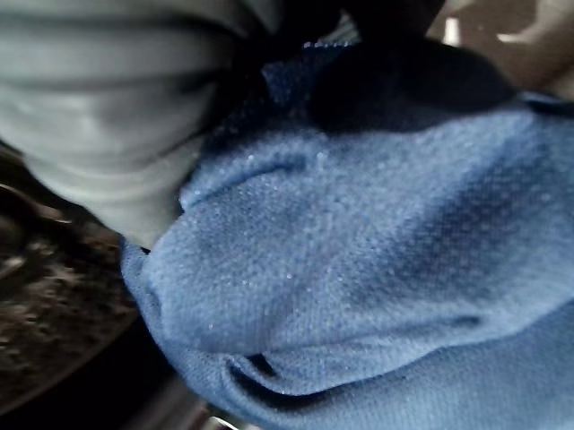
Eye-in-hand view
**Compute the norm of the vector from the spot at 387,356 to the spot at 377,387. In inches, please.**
0.4 inches

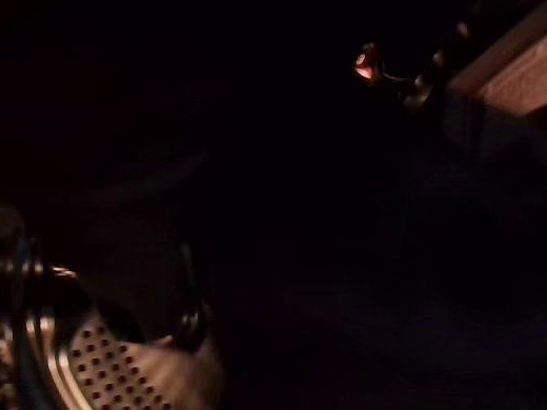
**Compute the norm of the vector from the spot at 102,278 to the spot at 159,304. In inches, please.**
0.9 inches

